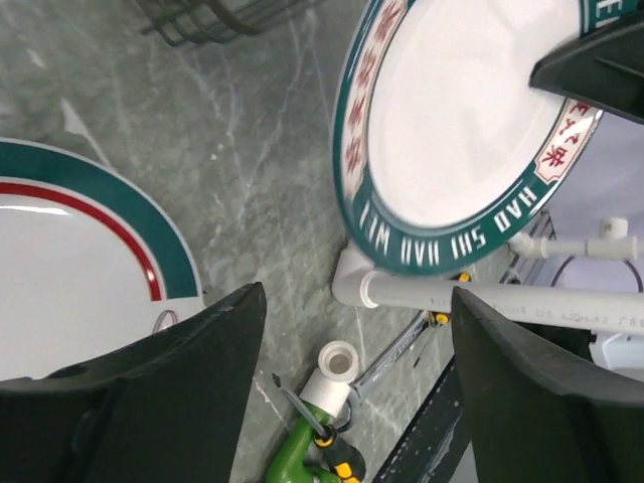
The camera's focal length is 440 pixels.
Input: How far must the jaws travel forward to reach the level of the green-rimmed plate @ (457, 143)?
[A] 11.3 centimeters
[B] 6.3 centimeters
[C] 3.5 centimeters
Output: A
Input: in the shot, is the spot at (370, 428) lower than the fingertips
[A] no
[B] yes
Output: B
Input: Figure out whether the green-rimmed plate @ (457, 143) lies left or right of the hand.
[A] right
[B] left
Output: A
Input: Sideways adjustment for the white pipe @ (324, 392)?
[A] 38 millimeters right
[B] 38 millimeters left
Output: B
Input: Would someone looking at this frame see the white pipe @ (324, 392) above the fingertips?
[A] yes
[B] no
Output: B
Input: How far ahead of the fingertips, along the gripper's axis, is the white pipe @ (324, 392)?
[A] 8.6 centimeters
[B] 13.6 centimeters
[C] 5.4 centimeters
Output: C
